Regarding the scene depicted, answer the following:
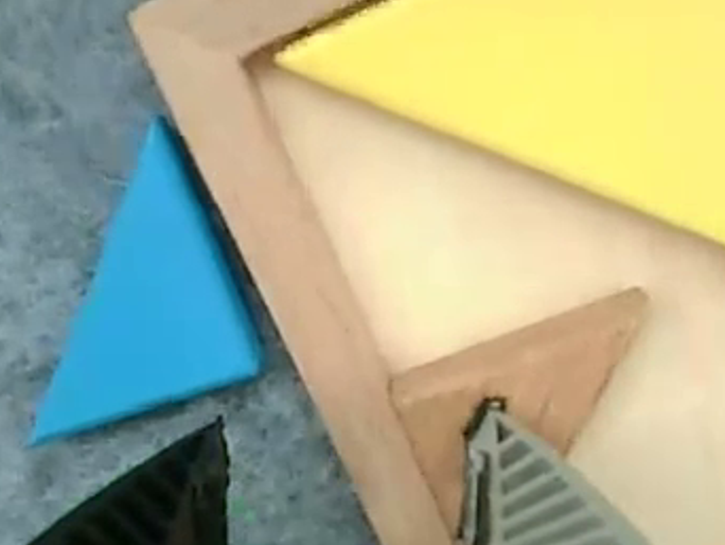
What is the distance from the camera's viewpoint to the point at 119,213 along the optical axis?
116 millimetres

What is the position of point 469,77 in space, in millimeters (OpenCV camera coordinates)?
(12, -22, 112)

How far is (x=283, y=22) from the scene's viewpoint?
4.36 inches

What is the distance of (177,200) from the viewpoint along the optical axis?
4.54 inches

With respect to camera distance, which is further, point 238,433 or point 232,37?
point 238,433

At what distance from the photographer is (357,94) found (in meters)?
0.113

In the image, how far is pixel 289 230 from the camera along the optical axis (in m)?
0.118

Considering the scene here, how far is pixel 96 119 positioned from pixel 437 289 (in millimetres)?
49

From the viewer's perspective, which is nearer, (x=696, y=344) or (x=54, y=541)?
(x=54, y=541)

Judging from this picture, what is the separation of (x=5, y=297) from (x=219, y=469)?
0.039m

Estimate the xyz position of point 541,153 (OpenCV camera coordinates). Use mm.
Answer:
(21, -14, 115)

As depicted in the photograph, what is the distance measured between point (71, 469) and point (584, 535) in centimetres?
7.4

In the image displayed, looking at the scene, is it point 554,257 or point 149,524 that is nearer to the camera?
point 149,524

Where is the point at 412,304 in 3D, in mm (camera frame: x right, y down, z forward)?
(6, 4, 127)

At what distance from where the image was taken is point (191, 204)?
4.58 inches

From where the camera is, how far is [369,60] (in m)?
0.111

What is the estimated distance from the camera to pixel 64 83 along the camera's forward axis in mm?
119

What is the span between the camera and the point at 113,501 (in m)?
0.103

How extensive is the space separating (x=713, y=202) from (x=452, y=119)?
32mm

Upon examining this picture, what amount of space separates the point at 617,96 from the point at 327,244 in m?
0.038

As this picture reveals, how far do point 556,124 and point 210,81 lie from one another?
4.0cm
